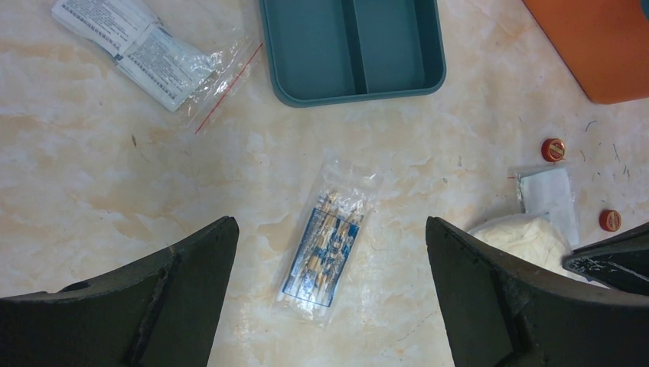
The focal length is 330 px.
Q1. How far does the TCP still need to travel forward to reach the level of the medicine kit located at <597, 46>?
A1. about 23.6 centimeters

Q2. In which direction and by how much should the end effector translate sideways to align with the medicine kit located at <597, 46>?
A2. right: 26.8 centimeters

